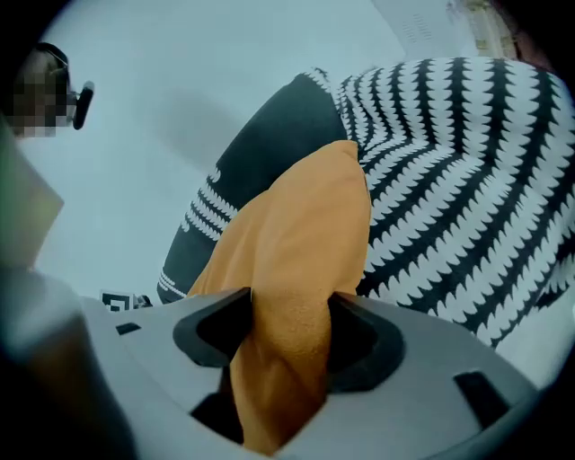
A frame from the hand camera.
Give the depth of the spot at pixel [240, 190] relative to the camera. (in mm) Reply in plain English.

Roughly 435 millimetres.

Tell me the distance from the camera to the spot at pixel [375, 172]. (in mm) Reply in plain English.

243 millimetres or so.

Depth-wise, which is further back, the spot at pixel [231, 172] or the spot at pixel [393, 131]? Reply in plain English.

the spot at pixel [231, 172]

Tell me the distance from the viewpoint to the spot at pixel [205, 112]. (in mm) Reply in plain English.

I'd say 320 millimetres.

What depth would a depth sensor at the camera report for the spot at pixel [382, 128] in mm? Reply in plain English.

The depth is 256 millimetres.

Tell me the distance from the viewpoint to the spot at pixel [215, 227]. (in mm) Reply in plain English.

493 millimetres, roughly.

